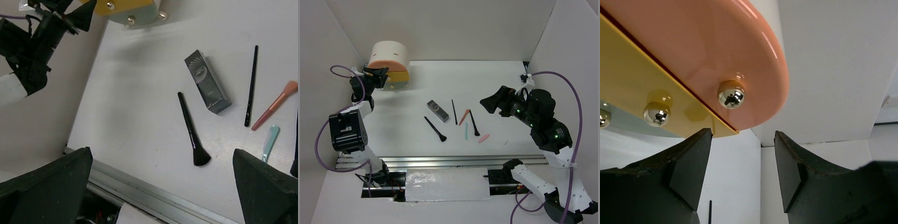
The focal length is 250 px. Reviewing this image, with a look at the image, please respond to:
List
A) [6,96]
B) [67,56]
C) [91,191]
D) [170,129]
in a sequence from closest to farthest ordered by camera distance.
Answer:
[6,96]
[170,129]
[91,191]
[67,56]

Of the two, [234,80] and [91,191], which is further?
[91,191]

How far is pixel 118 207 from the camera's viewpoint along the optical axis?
65.1 cm

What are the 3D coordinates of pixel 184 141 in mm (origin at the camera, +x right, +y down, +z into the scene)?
(81, 67, 568)

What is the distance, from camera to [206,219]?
0.491 metres

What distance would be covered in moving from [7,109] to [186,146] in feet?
1.862

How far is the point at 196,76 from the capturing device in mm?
545

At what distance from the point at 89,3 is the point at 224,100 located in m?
0.409

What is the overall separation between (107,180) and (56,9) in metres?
0.448

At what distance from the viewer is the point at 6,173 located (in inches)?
30.37

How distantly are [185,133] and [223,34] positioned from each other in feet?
0.820

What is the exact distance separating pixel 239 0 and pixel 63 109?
661mm

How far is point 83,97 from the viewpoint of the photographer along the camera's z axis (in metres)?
0.889

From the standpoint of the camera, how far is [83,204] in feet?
2.298

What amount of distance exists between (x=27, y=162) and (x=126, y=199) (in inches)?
15.71

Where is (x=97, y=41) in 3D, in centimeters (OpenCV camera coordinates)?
(-19.1, -26.3, 96.9)

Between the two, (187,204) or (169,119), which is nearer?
(187,204)

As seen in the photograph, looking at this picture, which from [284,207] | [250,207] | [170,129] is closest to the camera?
[284,207]

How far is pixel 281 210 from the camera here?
0.079 metres

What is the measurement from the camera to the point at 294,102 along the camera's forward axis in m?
0.433

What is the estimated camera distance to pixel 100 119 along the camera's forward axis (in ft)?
2.612

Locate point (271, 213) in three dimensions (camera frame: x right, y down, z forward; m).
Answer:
(0.045, 0.038, 0.087)

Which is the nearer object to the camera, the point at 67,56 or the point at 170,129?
the point at 170,129
